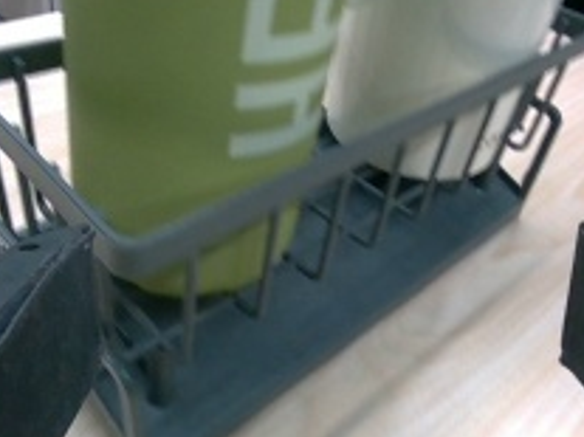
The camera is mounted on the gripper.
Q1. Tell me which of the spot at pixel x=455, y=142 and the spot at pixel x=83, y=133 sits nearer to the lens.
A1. spot at pixel x=83, y=133

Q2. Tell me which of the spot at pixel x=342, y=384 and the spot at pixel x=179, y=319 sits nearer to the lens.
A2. spot at pixel x=179, y=319

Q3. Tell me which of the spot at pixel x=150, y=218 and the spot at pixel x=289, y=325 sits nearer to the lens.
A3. spot at pixel x=150, y=218

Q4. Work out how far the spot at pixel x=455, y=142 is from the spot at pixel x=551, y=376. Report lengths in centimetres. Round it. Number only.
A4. 10

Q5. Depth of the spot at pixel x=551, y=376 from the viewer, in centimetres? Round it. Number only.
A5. 24

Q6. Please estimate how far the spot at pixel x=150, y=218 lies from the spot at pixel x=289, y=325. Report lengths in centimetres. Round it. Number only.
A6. 8

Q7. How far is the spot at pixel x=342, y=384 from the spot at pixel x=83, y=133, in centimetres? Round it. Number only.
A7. 13

